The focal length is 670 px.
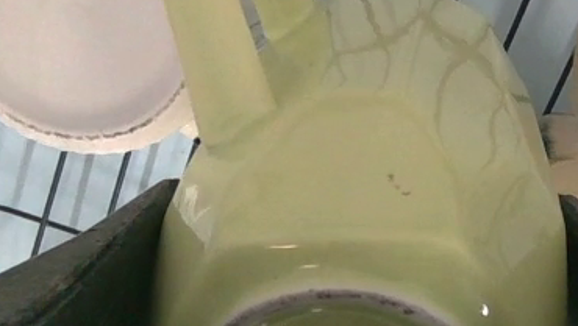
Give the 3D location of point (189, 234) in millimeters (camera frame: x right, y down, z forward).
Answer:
(-15, 11, 106)

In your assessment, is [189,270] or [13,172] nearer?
[189,270]

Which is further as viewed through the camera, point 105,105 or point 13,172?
point 13,172

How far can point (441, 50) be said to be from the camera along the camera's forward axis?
5.25 inches

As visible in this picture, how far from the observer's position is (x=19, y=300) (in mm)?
89

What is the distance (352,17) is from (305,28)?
1.1 cm

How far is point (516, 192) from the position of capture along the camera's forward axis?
10.5cm

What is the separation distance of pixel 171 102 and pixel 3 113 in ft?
0.164

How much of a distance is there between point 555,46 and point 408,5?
0.145 meters

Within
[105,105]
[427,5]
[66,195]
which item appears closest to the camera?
[427,5]

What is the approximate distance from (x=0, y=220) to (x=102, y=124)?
187 mm

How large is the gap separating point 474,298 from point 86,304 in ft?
0.168

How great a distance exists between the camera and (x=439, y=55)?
13.1 centimetres

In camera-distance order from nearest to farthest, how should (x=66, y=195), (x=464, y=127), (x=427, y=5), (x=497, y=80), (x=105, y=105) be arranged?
1. (x=464, y=127)
2. (x=497, y=80)
3. (x=427, y=5)
4. (x=105, y=105)
5. (x=66, y=195)

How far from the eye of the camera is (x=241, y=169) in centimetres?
10.7

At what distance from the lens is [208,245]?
9.9cm

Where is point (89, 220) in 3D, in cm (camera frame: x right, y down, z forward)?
(-9.6, 2.8, 34.8)

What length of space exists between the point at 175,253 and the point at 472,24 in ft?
0.301

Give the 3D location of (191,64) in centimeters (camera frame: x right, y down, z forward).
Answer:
(-1.6, -1.7, 11.8)

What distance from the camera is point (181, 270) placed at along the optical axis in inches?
4.06

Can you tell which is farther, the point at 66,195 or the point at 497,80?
the point at 66,195

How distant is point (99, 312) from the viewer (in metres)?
0.095

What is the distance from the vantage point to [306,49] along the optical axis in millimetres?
133
